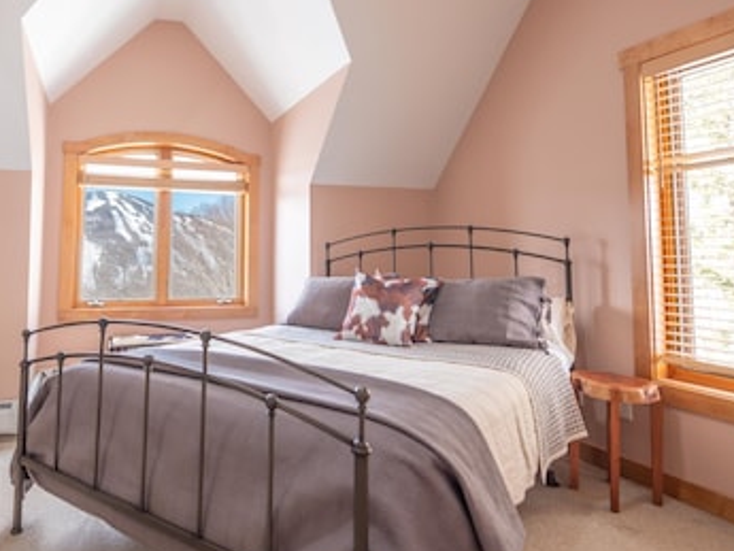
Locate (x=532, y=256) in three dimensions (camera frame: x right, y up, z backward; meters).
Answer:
(0.95, 0.14, -3.49)

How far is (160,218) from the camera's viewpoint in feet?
13.0

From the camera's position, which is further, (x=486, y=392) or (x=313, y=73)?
(x=313, y=73)

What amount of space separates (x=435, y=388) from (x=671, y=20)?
6.83ft

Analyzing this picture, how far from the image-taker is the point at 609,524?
2558 mm

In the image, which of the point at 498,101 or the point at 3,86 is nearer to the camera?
the point at 3,86

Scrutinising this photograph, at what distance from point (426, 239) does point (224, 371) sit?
2.52 meters

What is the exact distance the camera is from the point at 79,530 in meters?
2.16

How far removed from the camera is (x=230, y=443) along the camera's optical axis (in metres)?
1.64

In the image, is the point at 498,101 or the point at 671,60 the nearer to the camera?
the point at 671,60

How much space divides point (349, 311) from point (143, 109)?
7.24 ft

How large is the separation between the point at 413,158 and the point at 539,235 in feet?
3.49

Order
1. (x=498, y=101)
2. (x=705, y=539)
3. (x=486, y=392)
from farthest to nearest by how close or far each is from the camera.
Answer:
(x=498, y=101), (x=705, y=539), (x=486, y=392)

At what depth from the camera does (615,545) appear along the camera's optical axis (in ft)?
7.79

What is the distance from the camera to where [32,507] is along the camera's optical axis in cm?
231

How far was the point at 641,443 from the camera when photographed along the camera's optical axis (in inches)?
117

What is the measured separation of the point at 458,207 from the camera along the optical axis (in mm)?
4119

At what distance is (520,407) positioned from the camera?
2.21m

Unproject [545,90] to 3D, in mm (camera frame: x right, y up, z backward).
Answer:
(1014, 1095, -3344)

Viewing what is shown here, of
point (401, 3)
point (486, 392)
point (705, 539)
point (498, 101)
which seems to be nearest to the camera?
point (486, 392)

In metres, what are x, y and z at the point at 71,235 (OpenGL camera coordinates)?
(-2.07, 0.28, -3.62)

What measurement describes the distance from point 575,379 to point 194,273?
264cm

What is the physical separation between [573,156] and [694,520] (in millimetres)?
1758
